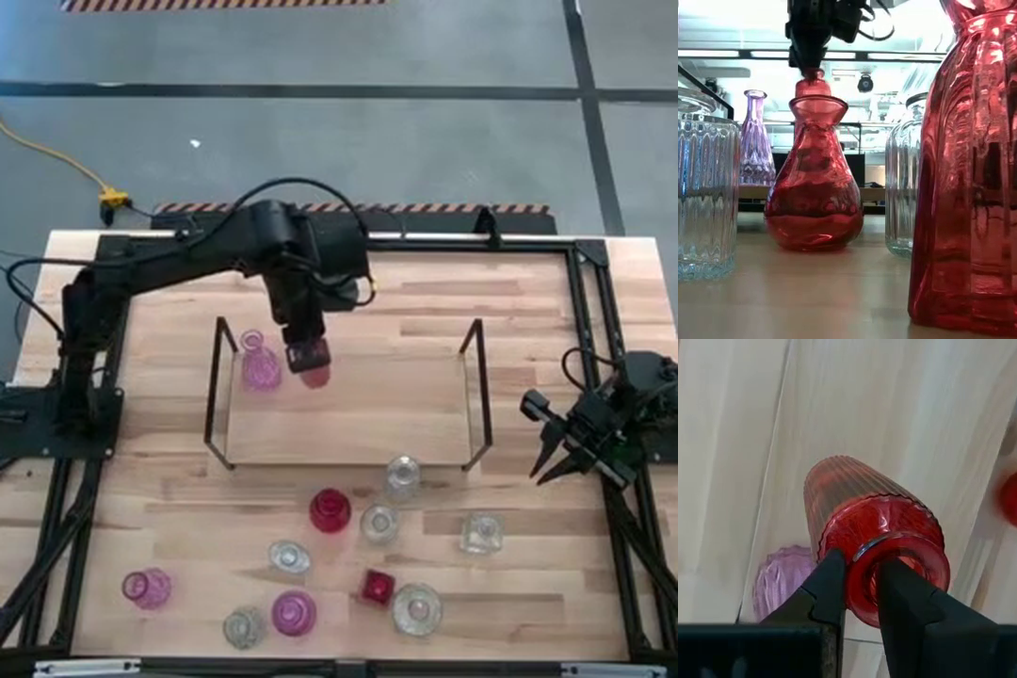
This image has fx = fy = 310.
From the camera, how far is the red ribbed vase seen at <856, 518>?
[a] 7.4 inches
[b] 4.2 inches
b
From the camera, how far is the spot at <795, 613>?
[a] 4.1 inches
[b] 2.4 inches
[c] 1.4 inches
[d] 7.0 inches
b
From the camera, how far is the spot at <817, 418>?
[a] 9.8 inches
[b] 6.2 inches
a
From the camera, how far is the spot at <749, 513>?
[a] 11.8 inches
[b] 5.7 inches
a
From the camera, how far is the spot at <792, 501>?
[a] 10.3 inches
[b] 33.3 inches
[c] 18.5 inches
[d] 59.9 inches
a
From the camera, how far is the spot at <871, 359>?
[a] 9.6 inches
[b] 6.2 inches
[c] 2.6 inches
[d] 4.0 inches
a
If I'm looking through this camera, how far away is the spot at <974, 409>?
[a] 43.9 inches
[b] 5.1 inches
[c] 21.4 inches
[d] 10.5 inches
d
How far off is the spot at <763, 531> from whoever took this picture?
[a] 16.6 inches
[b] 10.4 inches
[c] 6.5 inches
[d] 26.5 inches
b
